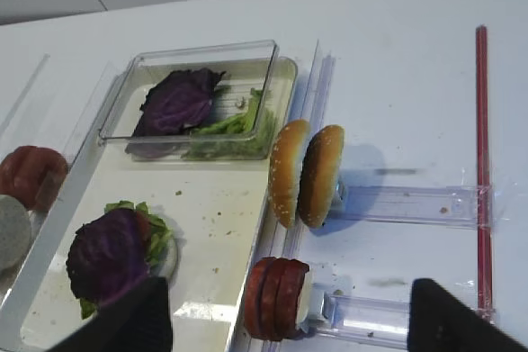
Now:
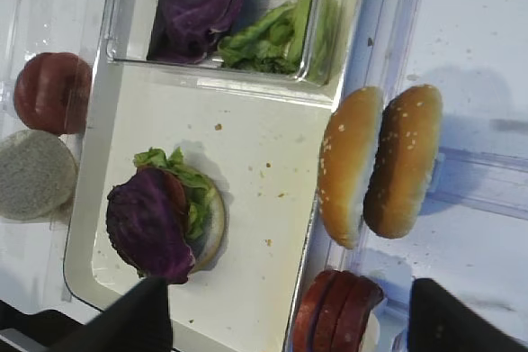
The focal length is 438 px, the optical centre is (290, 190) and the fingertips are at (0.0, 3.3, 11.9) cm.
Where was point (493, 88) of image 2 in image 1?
[373, 153]
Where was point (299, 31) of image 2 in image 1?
[249, 124]
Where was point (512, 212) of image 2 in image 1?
[394, 219]
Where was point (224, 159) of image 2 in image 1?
[181, 215]
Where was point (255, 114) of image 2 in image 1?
[210, 181]
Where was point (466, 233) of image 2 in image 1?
[368, 238]
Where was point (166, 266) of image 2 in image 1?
[123, 283]
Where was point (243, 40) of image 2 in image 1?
[208, 131]
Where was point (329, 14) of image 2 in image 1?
[268, 118]
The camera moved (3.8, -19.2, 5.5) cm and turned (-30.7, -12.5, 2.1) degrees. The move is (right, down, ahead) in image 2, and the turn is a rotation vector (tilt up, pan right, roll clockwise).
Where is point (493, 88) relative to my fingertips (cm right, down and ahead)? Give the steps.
Match in image 1: (373, 153)
Lens distortion: small
Without the rotation = (373, 153) rotated by (30.7, 12.5, -2.1) degrees = (507, -146)
Shift in y = -146 - 88 = -234 px
Pixels from centre = -146 - 190 = -336 px
Depth = (focal length · move down - pixels from centre · move ahead) / shift = (438 · (-19.2) - (-336) · 5.5) / (-234) = (-8409.6 - (-1848)) / (-234) = -6561.6 / (-234) = 28.0 cm
Right of the camera ≈ 12.8 cm
Down from the camera ≈ -6.4 cm
From the fingertips = (right, down, depth) - fingertips = (12.8, -6.4, 28.0) - (0.0, 3.3, 11.9) = (12.8, -9.7, 16.1) cm
Would closing now pinch that exact spot? no
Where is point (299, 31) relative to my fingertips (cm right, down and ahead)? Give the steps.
Match in image 1: (249, 124)
Lens distortion: small
Without the rotation = (249, 124) rotated by (30.7, 12.5, -2.1) degrees = (341, -170)
Shift in y = -170 - 31 = -201 px
Pixels from centre = -170 - 190 = -360 px
Depth = (focal length · move down - pixels from centre · move ahead) / shift = (438 · (-19.2) - (-360) · 5.5) / (-201) = (-8409.6 - (-1980)) / (-201) = -6429.6 / (-201) = 32.0 cm
Right of the camera = (x - centre x) · depth / focal length = (299 - 290) · 32.0 / 438 = 0.7 cm
Down from the camera = (y - centre y) · depth / focal length = (31 - 190) · 32.0 / 438 = -11.6 cm
From the fingertips = (right, down, depth) - fingertips = (0.7, -11.6, 32.0) - (0.0, 3.3, 11.9) = (0.7, -14.9, 20.1) cm
Would closing now pinch that exact spot? no
